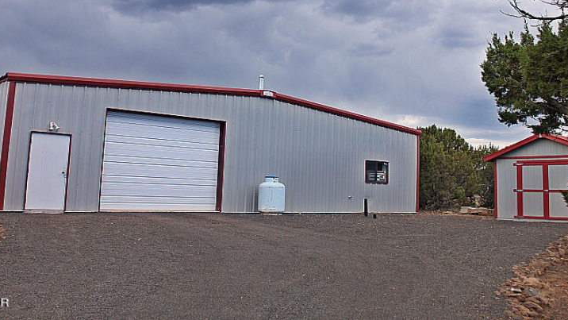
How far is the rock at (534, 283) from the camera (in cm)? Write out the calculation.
Opposite edges: (524, 280), (542, 284)
True size ≈ 25.1 cm
Apparent size = sqrt((542 - 524)^2 + (284 - 280)^2) = 18 px
Focal length ≈ 540 px
Depth = focal length * true size / apparent size = 540 * 25.1 / 18 = 753.0 cm
